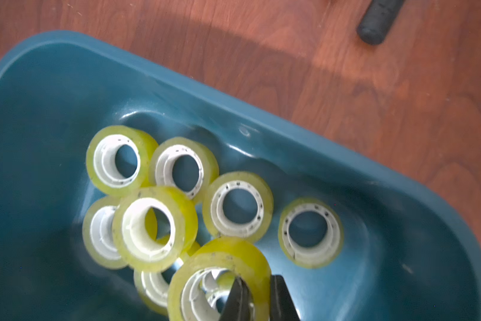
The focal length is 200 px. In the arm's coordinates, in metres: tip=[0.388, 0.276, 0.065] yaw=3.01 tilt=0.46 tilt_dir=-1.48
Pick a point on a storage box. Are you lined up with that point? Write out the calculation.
Storage box: pixel (400, 247)
Spot straight below the gripper: (263, 291)
Offset right in the image ≈ 0.078 m
Offset up in the image ≈ 0.012 m
Image right, in the arm's axes = (cos(yaw), sin(yaw)) = (cos(3.01), sin(3.01)) = (-0.991, 0.131)
Image up, in the arm's axes = (-sin(yaw), cos(yaw)) = (-0.131, -0.991)
Move = offset right * image right + offset up * image up = 0.078 * (-0.991, 0.131) + 0.012 * (-0.131, -0.991) = (-0.079, -0.002) m
New position = tip + move = (0.388, 0.276) + (-0.079, -0.002) = (0.309, 0.274) m
Length of the move = sqrt((-0.079)^2 + (-0.002)^2) = 0.079 m
Lined up (within 0.02 m)? 0.079 >= 0.02, so no
